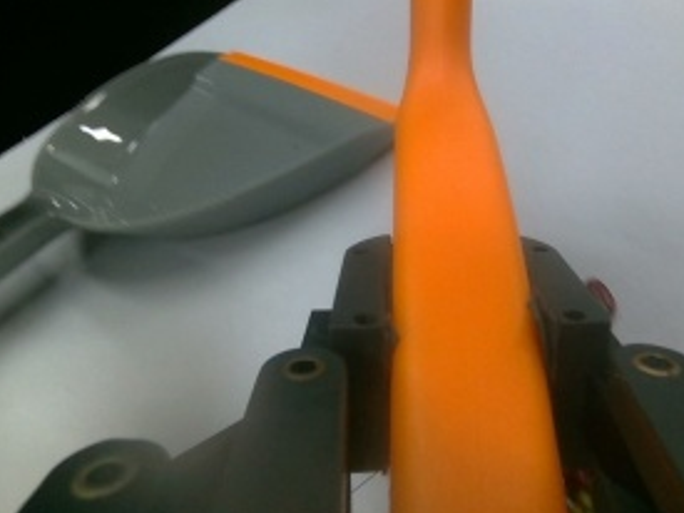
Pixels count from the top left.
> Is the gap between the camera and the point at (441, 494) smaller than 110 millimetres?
Yes.
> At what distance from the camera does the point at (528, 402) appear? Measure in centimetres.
7.1 centimetres.
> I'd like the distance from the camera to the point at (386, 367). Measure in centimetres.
7.9 centimetres.
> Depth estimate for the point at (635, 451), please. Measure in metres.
0.058 metres.
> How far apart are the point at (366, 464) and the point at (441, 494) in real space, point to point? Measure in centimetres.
1.8 centimetres.
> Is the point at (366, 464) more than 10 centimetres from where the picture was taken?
No.
